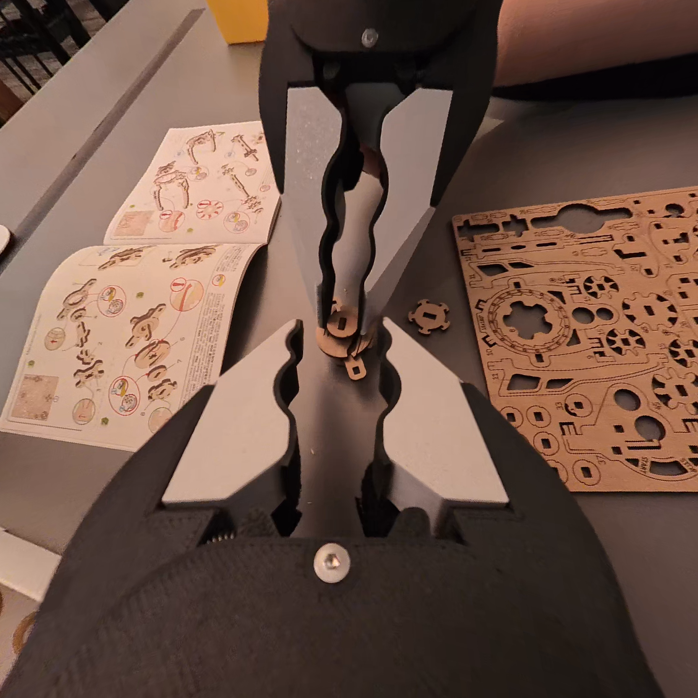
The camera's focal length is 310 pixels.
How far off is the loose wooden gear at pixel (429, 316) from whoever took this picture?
17.9 cm.
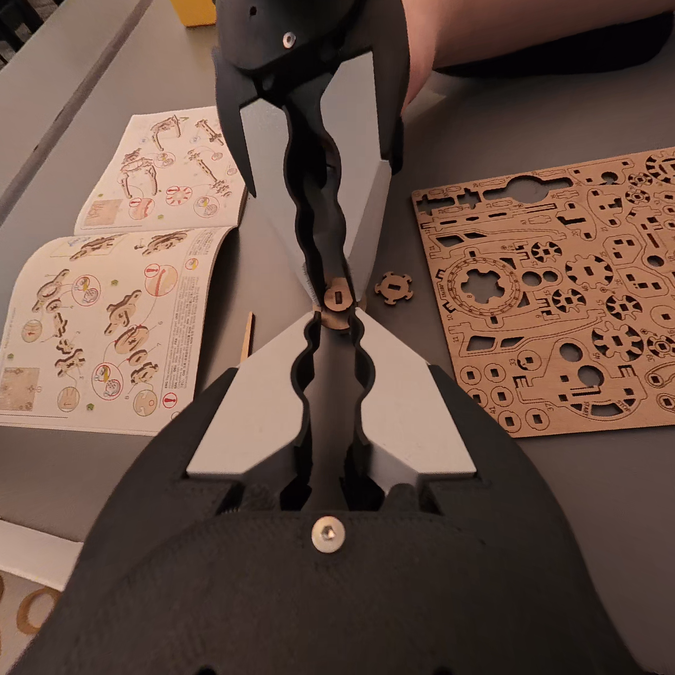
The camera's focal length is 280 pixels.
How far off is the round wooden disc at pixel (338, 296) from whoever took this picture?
15.2 cm.
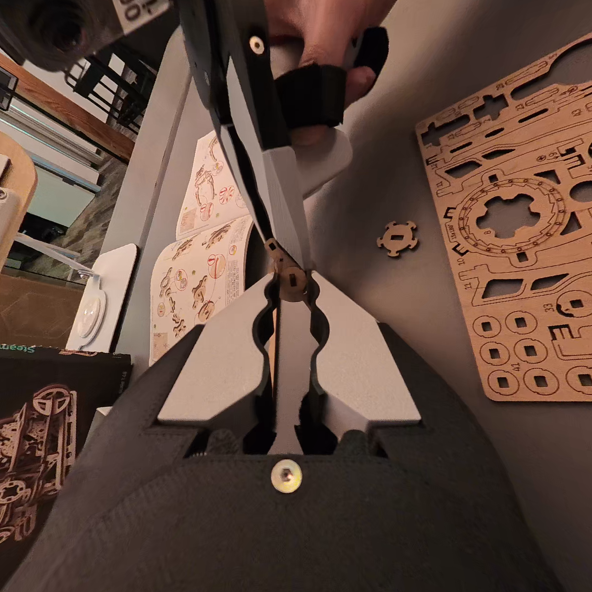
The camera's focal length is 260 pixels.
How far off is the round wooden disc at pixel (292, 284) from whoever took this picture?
15.2 cm.
